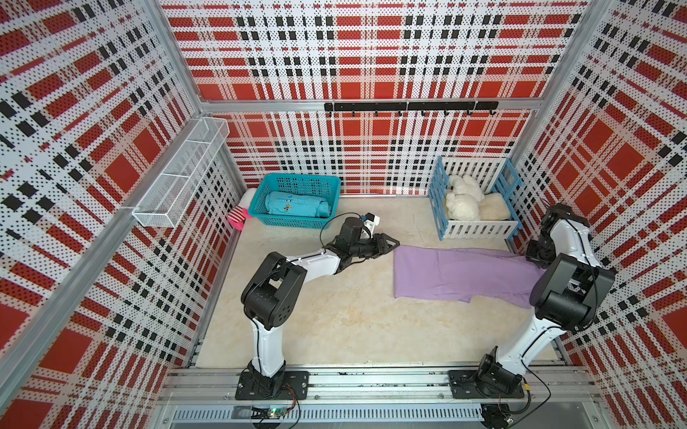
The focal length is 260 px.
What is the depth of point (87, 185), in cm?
54.9
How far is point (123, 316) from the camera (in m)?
0.632
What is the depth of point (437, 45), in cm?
79.3
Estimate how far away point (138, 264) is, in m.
0.676
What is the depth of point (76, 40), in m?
0.528
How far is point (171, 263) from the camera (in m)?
0.794
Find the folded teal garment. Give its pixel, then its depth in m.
(302, 204), 1.094 m
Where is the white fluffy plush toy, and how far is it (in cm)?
(465, 195), 101.8 cm
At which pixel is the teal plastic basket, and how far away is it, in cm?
(301, 201), 109.7 cm
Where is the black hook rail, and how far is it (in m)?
(470, 106), 0.904 m
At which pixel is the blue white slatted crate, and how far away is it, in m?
(499, 175), 1.152 m
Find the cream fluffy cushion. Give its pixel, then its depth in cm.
(493, 207), 107.6 cm
